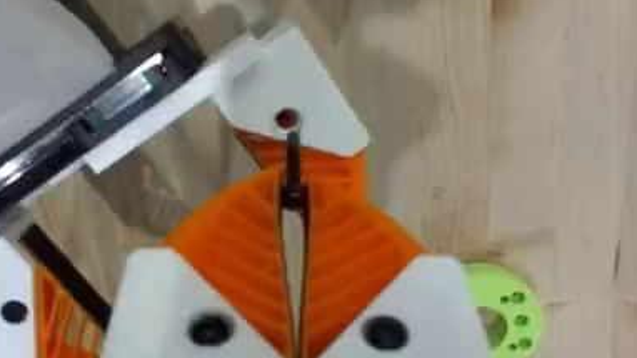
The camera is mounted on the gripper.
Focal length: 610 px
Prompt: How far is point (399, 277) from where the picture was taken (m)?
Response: 0.133 metres

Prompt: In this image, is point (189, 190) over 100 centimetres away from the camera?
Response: no

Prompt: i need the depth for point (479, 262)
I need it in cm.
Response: 44.3 centimetres

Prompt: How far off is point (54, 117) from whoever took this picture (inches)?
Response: 7.7 inches

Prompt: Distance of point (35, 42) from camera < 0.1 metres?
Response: no

